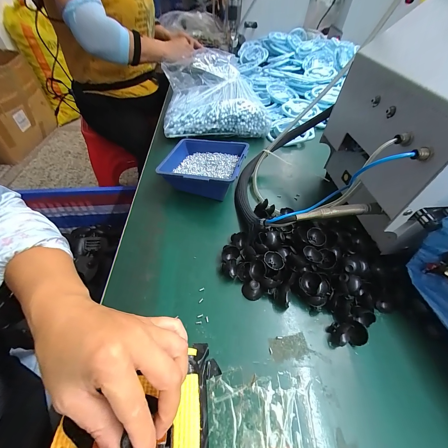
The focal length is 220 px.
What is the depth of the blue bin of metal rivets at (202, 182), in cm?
41.0
